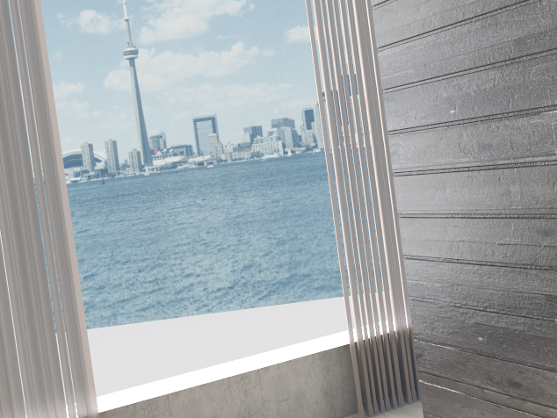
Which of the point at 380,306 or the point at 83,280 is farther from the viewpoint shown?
the point at 83,280

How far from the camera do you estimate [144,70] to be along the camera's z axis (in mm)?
31490

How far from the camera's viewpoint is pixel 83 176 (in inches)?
1255

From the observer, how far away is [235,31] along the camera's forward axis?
3123 cm

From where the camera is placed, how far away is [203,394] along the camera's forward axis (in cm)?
264

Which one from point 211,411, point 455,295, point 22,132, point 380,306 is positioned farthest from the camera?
point 380,306

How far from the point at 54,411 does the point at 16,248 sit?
507 mm

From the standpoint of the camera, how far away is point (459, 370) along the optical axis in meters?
2.21

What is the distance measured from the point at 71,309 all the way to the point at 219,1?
3011 centimetres

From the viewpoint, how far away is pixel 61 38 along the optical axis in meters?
31.5

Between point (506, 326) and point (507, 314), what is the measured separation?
3 cm

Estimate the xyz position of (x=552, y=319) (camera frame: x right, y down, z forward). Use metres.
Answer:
(0.66, 0.27, 1.87)

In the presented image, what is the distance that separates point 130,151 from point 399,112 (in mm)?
30205

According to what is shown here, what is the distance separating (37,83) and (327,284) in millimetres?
29779

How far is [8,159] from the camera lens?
2305mm

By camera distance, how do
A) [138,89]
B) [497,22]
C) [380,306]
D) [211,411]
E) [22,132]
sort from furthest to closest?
[138,89] > [380,306] > [211,411] > [22,132] > [497,22]

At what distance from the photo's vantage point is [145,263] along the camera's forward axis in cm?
3203

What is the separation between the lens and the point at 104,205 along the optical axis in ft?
105

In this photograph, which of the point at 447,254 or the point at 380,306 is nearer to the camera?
the point at 447,254

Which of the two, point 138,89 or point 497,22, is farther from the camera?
point 138,89

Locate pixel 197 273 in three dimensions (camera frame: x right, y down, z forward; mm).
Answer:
(-3305, 2622, 31973)

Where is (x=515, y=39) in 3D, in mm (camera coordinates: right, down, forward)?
(565, -406, 1830)

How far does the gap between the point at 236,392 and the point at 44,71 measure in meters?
1.23
